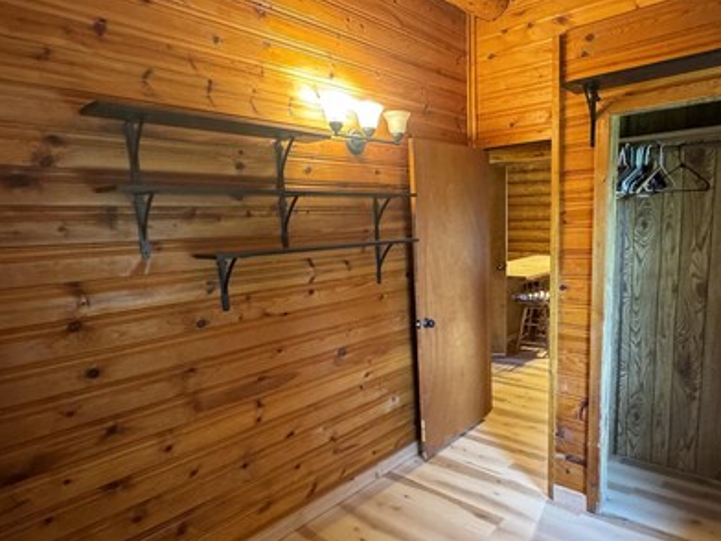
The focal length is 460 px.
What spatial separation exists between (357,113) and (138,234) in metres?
1.24

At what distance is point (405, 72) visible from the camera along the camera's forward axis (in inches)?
112

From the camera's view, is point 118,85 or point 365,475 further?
point 365,475

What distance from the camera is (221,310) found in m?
2.13

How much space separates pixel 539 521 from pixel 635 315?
1314mm

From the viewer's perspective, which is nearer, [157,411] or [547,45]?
[157,411]

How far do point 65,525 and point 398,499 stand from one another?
154 centimetres

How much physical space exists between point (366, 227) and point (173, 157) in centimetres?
106

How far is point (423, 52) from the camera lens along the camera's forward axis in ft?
9.69

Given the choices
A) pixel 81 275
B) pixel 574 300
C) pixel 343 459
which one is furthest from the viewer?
pixel 343 459

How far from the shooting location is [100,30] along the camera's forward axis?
1.85m

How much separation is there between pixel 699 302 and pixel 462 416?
1.74m

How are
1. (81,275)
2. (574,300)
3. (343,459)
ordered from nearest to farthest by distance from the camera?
(81,275), (574,300), (343,459)

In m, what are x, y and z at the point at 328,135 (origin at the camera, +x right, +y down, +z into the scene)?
(-0.12, -0.61, 2.24)

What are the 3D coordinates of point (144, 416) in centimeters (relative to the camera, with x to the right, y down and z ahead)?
(-82, 59, 194)

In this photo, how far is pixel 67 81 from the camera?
1.78 metres

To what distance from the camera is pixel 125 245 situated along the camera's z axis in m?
1.89

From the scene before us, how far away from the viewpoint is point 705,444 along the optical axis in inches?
90.7

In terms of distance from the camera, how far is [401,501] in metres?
2.55

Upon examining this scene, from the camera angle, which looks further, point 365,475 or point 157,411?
point 365,475

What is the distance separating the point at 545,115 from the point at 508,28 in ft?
1.98

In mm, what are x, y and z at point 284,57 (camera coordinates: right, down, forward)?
(-321, -980, 2320)

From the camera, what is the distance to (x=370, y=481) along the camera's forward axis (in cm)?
276
